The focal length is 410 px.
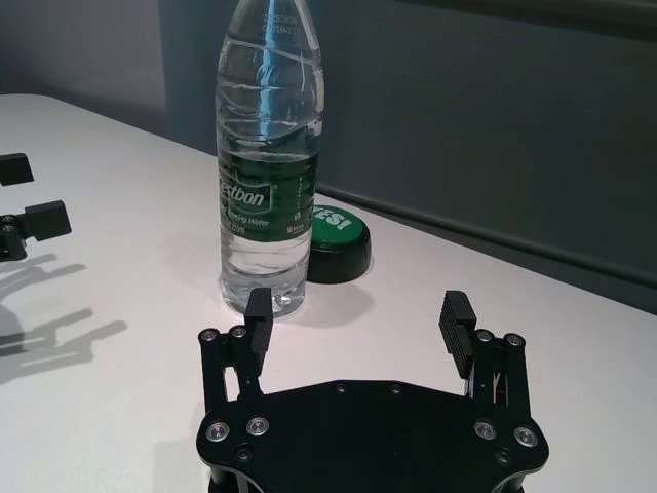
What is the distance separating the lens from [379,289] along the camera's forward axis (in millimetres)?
337

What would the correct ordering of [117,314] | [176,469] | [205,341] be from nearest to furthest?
1. [205,341]
2. [176,469]
3. [117,314]

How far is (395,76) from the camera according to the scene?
27.75 inches

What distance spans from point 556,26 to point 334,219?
0.410 metres

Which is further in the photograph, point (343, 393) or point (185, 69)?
point (185, 69)

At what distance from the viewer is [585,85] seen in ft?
1.877

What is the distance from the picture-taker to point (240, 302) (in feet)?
0.910

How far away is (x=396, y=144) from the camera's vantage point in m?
0.758

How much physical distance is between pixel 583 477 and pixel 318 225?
0.242m

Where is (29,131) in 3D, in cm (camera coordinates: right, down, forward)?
(-39.9, -15.7, 52.9)

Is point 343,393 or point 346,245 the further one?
point 346,245

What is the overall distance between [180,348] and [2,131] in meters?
0.472

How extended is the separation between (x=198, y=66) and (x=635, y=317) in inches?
26.30

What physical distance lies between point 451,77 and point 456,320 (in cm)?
61.0

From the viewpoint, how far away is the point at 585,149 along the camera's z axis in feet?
1.998

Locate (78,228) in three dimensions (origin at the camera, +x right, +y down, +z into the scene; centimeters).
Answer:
(-22.4, -2.0, 35.6)

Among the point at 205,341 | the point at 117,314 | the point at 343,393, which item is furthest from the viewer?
the point at 117,314

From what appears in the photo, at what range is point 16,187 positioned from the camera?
0.403 meters

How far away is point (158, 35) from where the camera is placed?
558 millimetres

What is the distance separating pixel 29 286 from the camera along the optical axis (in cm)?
28.8

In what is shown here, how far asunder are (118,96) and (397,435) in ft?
2.348

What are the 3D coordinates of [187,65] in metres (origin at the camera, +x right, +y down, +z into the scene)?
(-0.223, -0.288, 0.623)

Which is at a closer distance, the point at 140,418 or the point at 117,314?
the point at 140,418
